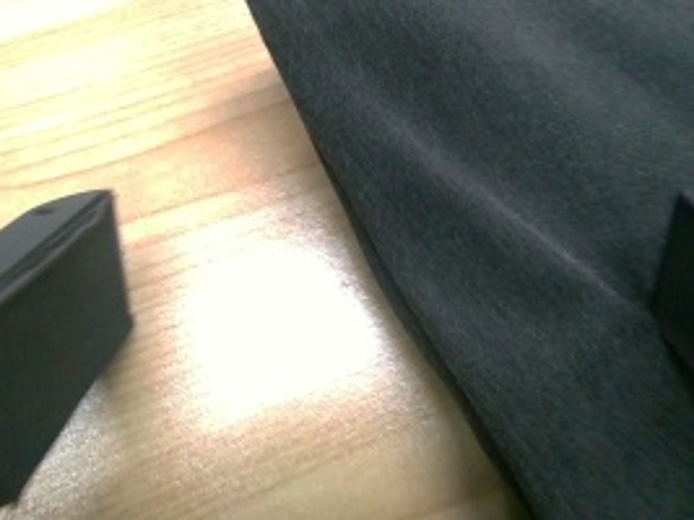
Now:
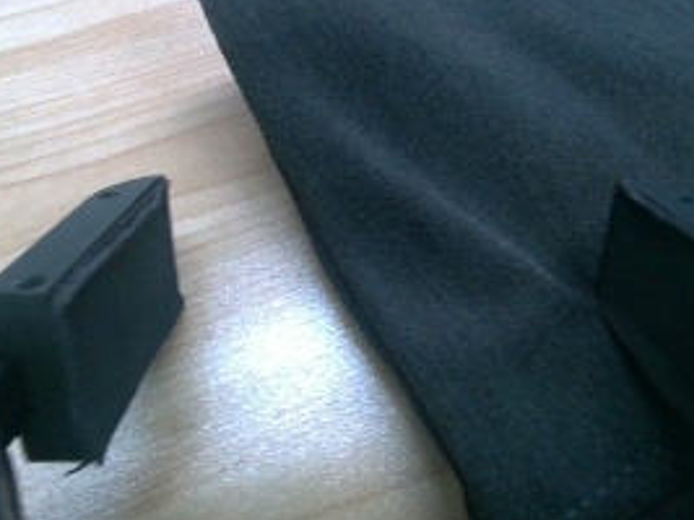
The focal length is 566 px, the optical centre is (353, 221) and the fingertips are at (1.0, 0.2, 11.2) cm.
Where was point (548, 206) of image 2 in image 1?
[605, 214]
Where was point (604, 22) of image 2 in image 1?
[665, 9]
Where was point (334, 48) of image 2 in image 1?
[385, 41]
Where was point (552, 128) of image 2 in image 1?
[610, 129]
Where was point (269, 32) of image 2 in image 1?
[317, 23]
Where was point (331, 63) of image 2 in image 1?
[382, 58]
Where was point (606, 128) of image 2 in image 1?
[668, 129]
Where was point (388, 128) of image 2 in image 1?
[441, 129]
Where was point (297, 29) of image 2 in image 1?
[347, 20]
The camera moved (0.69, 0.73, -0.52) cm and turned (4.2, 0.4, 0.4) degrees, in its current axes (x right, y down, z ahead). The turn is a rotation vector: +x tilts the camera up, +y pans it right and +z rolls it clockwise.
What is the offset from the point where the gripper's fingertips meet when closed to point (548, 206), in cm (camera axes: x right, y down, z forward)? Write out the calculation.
Match in image 1: (605, 214)
Lens distortion: small
Without the rotation = (605, 214) rotated by (-4.2, -0.4, -0.4) degrees = (601, 254)
Parallax in x = 601 - 548 = 53 px
Pixels from centre = 601 - 353 = 248 px
Depth = (focal length · move right - pixels from centre · move ahead) / parallax = (566 · 0.69 - 248 · (-0.52)) / 53 = (390.54 - (-128.96)) / 53 = 519.5 / 53 = 9.8 cm
Right of the camera = (x - centre x) · depth / focal length = (548 - 353) · 9.8 / 566 = 3.4 cm
Down from the camera = (y - centre y) · depth / focal length = (206 - 221) · 9.8 / 566 = -0.3 cm
From the fingertips = (right, down, depth) - fingertips = (3.4, -0.3, 9.8) - (1.0, 0.2, 11.2) = (2.4, -0.5, -1.4) cm
Between the fingers? maybe
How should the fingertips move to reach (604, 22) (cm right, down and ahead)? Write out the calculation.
Match in image 1: (665, 9)
Lens distortion: small
Without the rotation = (665, 9) rotated by (-4.2, -0.4, -0.4) degrees = (651, 54)
Parallax in x = 651 - 604 = 47 px
Pixels from centre = 651 - 353 = 298 px
Depth = (focal length · move right - pixels from centre · move ahead) / parallax = (566 · 0.69 - 298 · (-0.52)) / 47 = (390.54 - (-154.96)) / 47 = 545.5 / 47 = 11.6 cm
Right of the camera = (x - centre x) · depth / focal length = (604 - 353) · 11.6 / 566 = 5.1 cm
Down from the camera = (y - centre y) · depth / focal length = (22 - 221) · 11.6 / 566 = -4.1 cm
From the fingertips = (right, down, depth) - fingertips = (5.1, -4.1, 11.6) - (1.0, 0.2, 11.2) = (4.1, -4.3, 0.4) cm
Between the fingers? no
